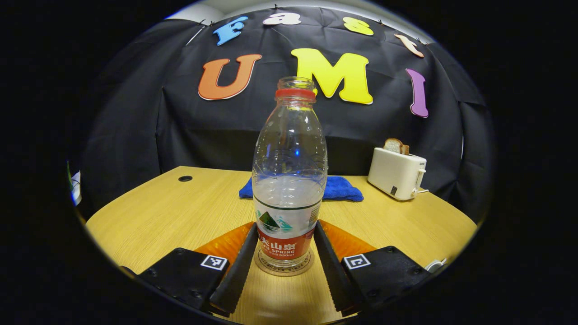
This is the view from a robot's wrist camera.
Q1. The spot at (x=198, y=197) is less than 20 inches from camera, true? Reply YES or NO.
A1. YES

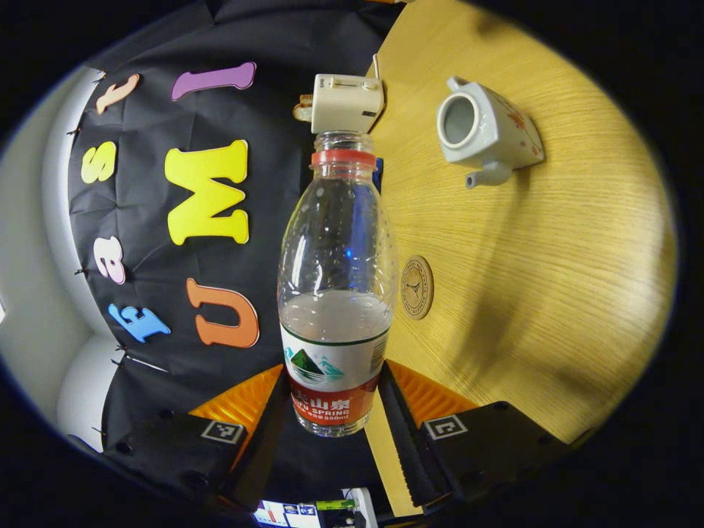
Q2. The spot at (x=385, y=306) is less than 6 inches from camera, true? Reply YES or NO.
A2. YES

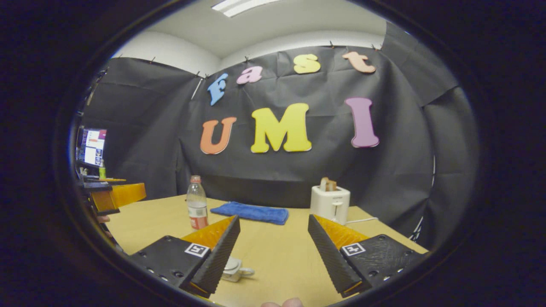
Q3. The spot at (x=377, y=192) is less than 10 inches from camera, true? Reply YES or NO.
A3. NO

